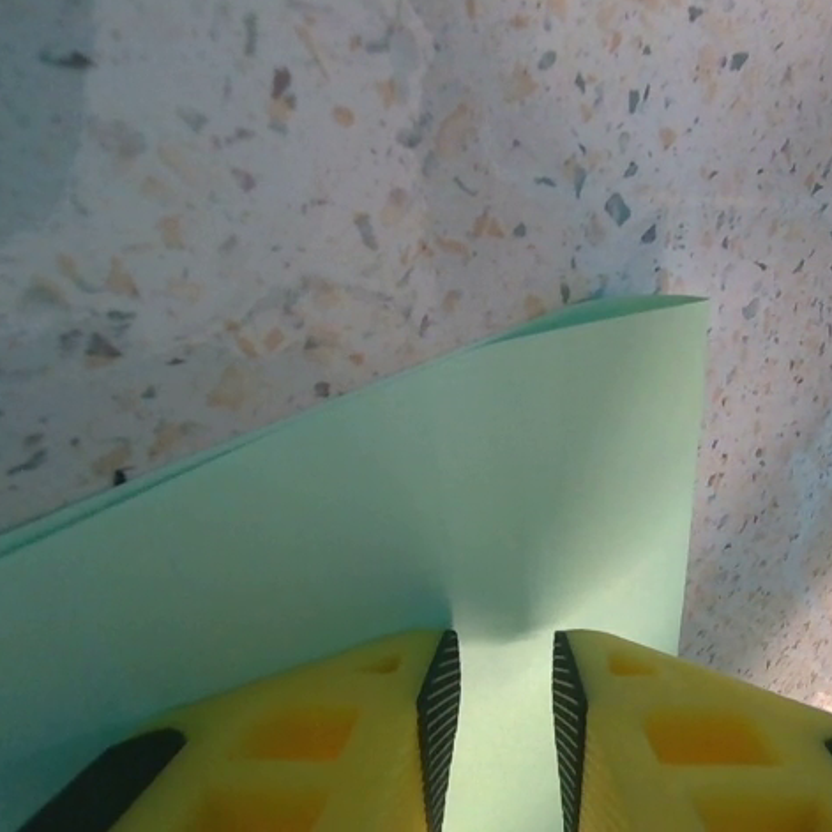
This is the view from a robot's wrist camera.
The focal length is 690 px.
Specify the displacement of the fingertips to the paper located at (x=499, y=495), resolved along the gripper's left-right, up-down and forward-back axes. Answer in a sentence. Move the gripper 0.1 centimeters to the left, 2.3 centimeters up and 0.6 centimeters forward.
